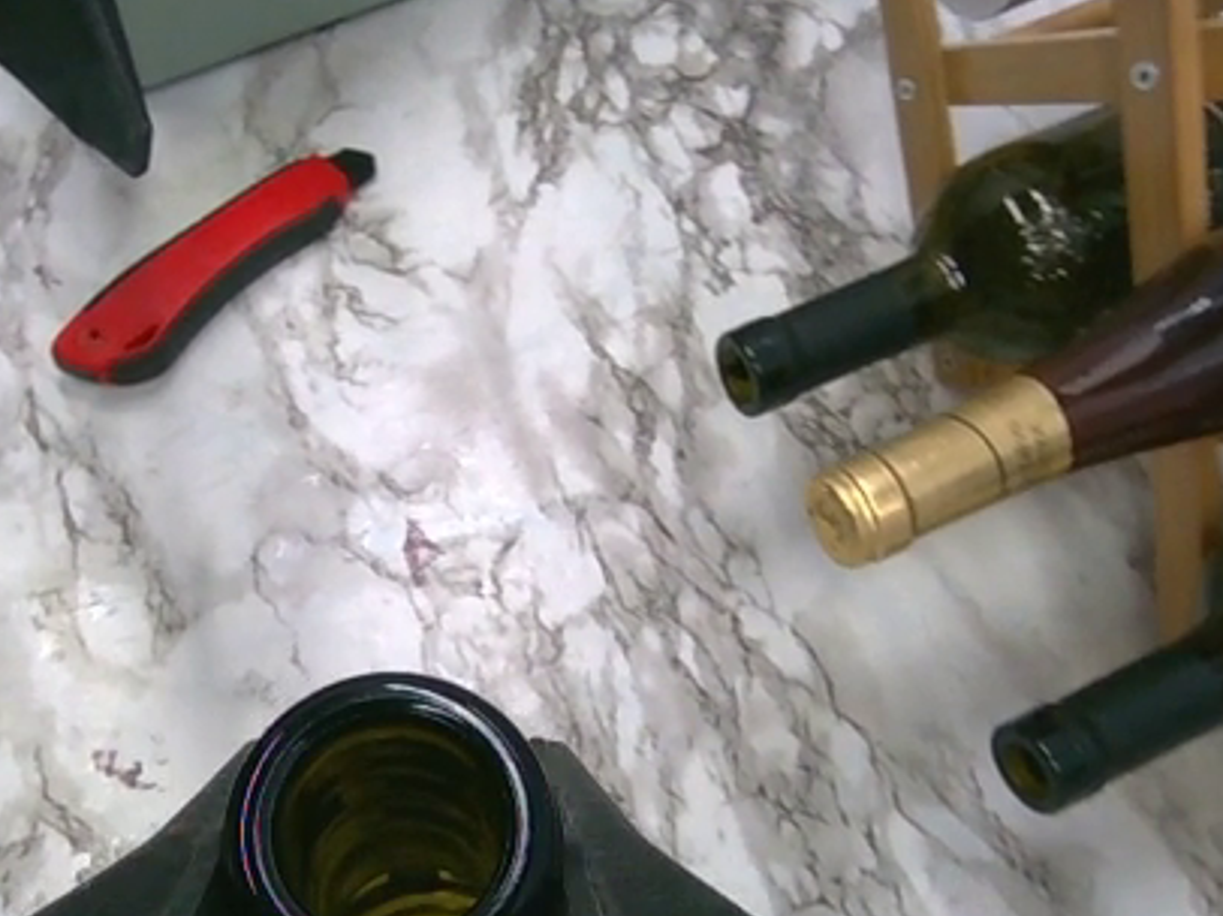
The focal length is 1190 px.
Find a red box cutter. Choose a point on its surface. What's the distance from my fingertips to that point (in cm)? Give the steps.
Where the fingertips would meet: pixel (417, 769), depth ≈ 14.9 cm
Red box cutter: pixel (209, 263), depth ≈ 47.4 cm
Forward = object depth - fingertip depth = 47.4 - 14.9 = 32.5 cm
Right of the fingertips ≈ -9.7 cm
Down from the fingertips ≈ -16.0 cm
Distance = sqrt(forward^2 + right^2 + down^2) = sqrt(32.5^2 + (-9.7)^2 + (-16.0)^2) = 37.5 cm
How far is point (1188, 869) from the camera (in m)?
0.404
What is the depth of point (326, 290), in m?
0.491
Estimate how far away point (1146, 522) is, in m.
0.451
